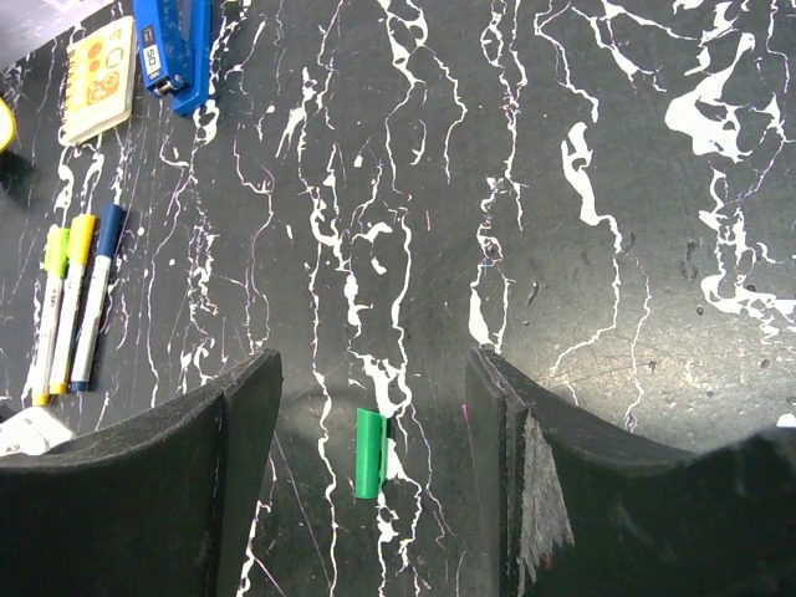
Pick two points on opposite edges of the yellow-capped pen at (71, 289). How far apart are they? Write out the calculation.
Actual size: about 14.0 cm
Opposite edges: (53, 394), (84, 215)
Apparent size = sqrt((84 - 53)^2 + (394 - 215)^2) = 182 px
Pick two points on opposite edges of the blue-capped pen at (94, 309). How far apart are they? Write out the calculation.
Actual size: about 14.1 cm
Opposite edges: (78, 390), (115, 204)
Apparent size = sqrt((115 - 78)^2 + (390 - 204)^2) = 190 px
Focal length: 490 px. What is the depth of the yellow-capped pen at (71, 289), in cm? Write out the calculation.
Distance = focal length * actual size / apparent size = 490 * 14.0 / 182 = 37.7 cm
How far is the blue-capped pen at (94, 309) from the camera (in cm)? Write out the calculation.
Distance = focal length * actual size / apparent size = 490 * 14.1 / 190 = 36.4 cm
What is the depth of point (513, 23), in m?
0.261
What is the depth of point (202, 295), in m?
0.320
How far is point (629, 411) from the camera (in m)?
0.197
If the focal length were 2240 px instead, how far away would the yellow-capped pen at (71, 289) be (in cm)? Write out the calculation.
Distance = focal length * actual size / apparent size = 2240 * 14.0 / 182 = 172.3 cm
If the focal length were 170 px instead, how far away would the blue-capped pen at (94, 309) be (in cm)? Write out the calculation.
Distance = focal length * actual size / apparent size = 170 * 14.1 / 190 = 12.6 cm
